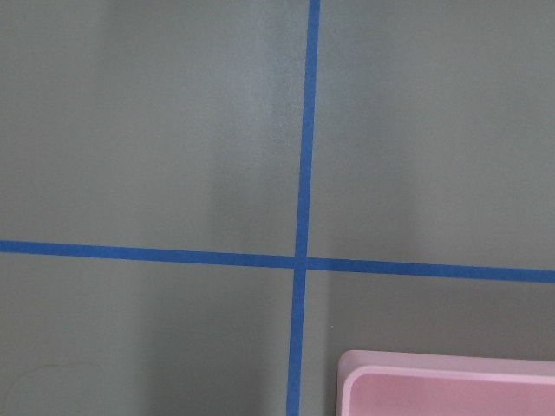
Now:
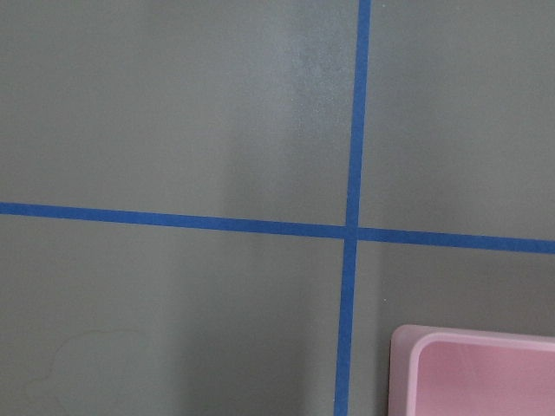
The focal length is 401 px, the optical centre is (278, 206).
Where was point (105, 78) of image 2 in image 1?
[60, 113]
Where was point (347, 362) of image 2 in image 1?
[297, 389]
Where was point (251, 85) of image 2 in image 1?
[203, 120]
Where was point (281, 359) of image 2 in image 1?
[234, 387]
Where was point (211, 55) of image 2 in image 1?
[164, 91]
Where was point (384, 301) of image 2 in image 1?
[332, 328]
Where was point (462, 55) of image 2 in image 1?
[403, 92]
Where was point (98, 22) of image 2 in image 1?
[53, 58]
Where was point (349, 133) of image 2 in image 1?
[297, 167]
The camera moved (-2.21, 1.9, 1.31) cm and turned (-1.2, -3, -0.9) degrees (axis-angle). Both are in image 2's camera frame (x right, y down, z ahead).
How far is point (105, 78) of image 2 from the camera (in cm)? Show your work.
Match in image 1: (60, 113)
Lens distortion: small
Without the rotation = (60, 113) rotated by (1.2, 3, 0.9) degrees = (87, 103)
Shift in y = 103 - 78 = 25 px
Pixels from centre = 103 - 206 = -103 px
Depth = (focal length · move down - pixels from centre · move ahead) / shift = (401 · 1.9 - (-103) · 1.31) / 25 = (761.9 - (-134.93)) / 25 = 896.83 / 25 = 35.9 cm
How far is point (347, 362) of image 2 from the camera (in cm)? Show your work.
Match in image 1: (297, 389)
Lens distortion: small
Without the rotation = (297, 389) rotated by (1.2, 3, 0.9) degrees = (315, 380)
Shift in x = 315 - 347 = -32 px
Pixels from centre = 315 - 278 = 37 px
Depth = (focal length · move right - pixels from centre · move ahead) / shift = (401 · (-2.21) - 37 · 1.31) / (-32) = (-886.21 - 48.47) / (-32) = -934.68 / (-32) = 29.2 cm
